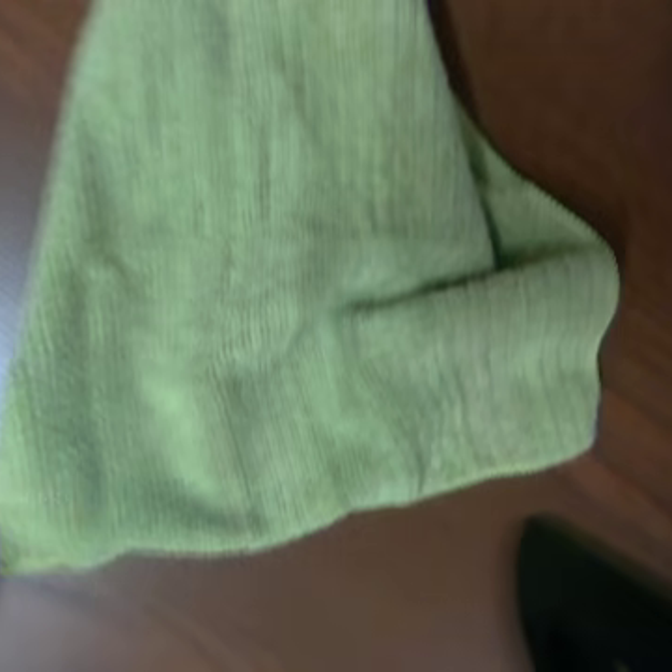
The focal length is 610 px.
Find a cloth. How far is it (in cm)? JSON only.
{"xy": [323, 299], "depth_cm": 26.6}
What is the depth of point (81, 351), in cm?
27.5
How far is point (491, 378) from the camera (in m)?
0.270
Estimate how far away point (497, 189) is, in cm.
26.0
